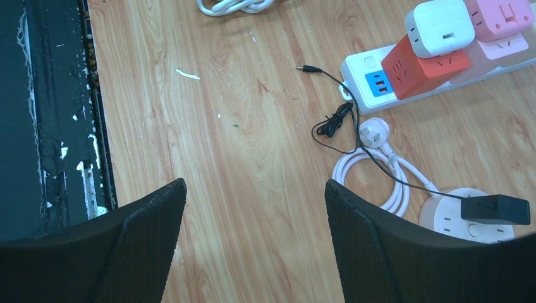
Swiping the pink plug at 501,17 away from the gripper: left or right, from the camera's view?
Right.
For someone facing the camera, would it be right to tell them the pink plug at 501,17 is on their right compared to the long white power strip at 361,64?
No.
